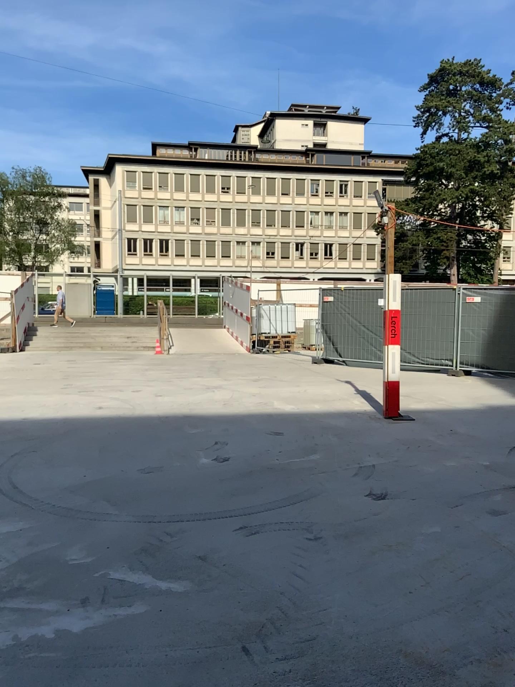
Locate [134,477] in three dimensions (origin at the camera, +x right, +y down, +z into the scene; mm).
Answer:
(-1048, 1214, 4883)

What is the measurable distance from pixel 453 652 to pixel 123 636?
153cm

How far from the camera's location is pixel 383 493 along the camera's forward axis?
468cm

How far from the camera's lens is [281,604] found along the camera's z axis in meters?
3.02

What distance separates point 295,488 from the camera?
4.77 metres

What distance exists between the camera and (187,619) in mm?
2850

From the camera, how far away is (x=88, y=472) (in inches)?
195

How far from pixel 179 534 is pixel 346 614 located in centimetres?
139

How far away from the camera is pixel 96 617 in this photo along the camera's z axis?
286cm

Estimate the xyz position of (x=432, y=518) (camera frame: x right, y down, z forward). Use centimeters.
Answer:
(129, 134, 420)

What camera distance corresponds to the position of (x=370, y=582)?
3244mm

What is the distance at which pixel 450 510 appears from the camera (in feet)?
14.3

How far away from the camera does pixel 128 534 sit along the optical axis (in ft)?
12.7

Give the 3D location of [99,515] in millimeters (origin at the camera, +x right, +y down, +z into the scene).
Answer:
(-1150, 1311, 4168)
